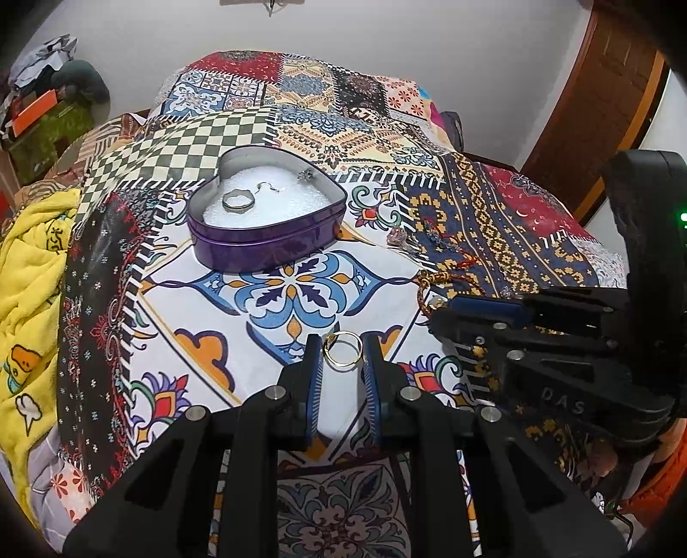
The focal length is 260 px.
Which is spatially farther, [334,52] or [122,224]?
[334,52]

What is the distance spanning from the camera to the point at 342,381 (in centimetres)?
12.1

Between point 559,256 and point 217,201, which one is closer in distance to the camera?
point 217,201

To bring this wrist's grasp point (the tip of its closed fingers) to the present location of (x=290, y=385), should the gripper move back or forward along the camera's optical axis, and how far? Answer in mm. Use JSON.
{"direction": "back", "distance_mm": 46}

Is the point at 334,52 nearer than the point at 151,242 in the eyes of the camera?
No

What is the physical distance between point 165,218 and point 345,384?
17.0 centimetres

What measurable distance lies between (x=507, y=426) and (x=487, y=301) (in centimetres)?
10.4

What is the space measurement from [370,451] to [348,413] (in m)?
0.02

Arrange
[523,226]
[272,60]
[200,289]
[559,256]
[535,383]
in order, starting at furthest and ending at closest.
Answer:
[272,60] > [523,226] > [559,256] > [200,289] > [535,383]

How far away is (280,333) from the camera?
0.13 meters

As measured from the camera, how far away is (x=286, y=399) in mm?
75

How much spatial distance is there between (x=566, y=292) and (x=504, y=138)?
82.78 inches

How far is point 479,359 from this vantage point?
0.15 meters

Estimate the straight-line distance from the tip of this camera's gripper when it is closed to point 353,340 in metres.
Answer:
0.009

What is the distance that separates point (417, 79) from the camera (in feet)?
3.85

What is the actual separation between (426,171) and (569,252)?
17.1 cm

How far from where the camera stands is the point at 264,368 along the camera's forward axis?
113 mm

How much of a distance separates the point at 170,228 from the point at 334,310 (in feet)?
0.43

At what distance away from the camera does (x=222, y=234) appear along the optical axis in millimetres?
125

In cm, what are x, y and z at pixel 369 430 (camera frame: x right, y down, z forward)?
(1.1, 6.9, 10.4)

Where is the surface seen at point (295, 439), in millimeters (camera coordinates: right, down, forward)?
(-14, 46, 64)

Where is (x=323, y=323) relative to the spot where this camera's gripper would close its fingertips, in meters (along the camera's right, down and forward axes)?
(-0.011, -0.010, 0.009)

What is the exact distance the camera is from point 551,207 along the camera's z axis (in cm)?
24.8

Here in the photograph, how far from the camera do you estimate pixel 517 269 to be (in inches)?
8.31

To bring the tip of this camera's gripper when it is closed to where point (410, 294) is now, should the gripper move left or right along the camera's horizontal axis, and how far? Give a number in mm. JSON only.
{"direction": "right", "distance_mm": 43}

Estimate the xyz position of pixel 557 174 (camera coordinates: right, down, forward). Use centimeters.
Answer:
(155.4, -75.0, 133.8)

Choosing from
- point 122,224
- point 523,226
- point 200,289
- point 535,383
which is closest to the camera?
point 535,383
